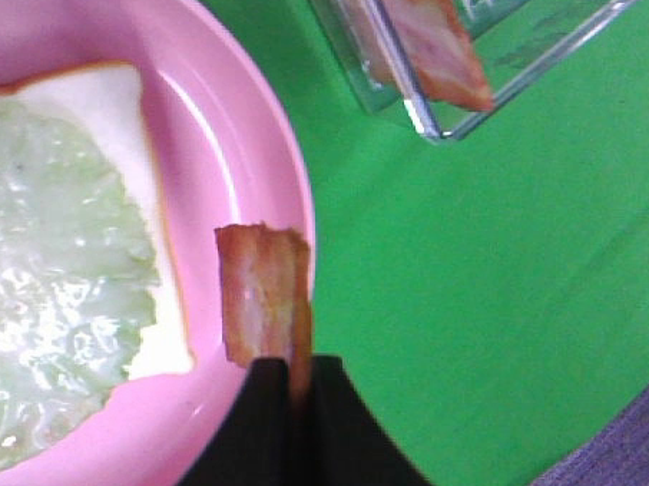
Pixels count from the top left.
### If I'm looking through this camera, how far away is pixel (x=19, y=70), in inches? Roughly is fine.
8 inches.

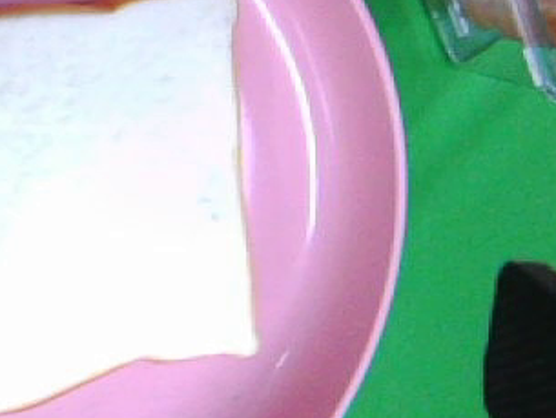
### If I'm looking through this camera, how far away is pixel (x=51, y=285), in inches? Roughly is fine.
9 inches.

